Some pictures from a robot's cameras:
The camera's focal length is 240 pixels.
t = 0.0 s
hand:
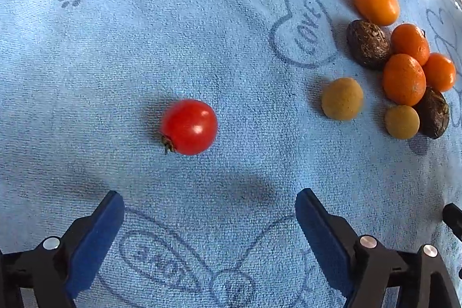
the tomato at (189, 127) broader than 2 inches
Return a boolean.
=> False
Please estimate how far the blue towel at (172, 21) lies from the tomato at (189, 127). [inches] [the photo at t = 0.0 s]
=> 3.4 inches.
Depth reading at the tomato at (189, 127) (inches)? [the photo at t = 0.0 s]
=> 4.8 inches.
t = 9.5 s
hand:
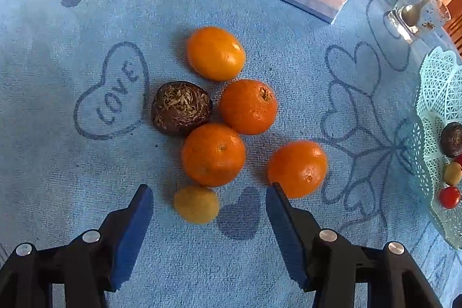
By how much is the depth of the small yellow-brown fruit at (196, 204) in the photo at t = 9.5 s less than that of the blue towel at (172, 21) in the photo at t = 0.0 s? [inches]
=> 0.9 inches.
